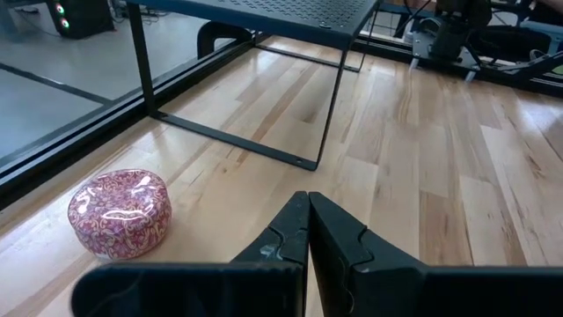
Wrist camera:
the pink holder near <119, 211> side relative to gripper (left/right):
Left.
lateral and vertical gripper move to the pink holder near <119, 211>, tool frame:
Left 11.9 cm / down 3.9 cm.
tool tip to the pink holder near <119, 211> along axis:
6.8 cm.
